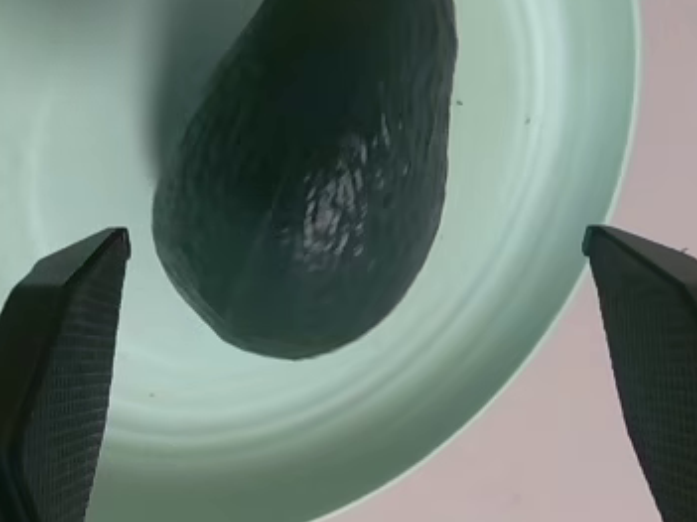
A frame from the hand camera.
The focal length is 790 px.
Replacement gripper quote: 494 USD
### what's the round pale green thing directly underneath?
under the dark green avocado

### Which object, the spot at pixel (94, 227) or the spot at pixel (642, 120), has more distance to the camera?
The spot at pixel (642, 120).

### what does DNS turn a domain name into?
an IP address

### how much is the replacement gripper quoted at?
494 USD

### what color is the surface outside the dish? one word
pink

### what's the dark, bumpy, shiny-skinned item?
an avocado

